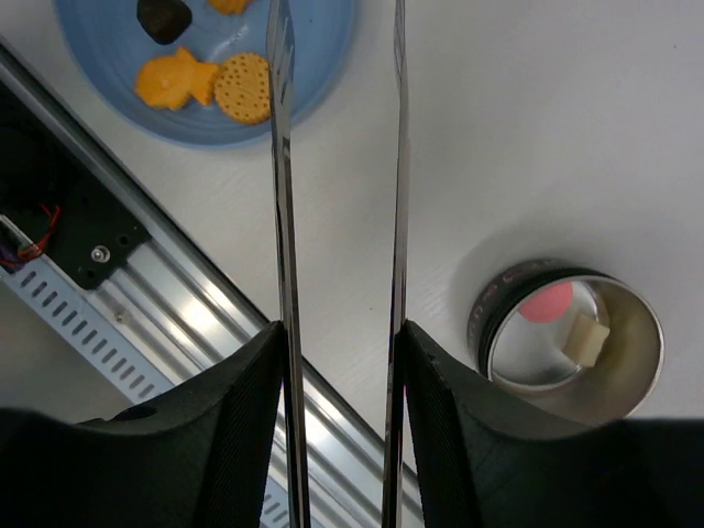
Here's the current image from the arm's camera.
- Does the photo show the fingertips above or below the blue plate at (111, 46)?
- below
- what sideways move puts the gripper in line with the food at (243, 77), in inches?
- 2.8 in left
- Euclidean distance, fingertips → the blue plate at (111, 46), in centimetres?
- 28.3 cm
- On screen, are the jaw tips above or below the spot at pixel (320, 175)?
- below
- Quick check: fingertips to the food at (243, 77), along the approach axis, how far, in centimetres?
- 21.0 cm
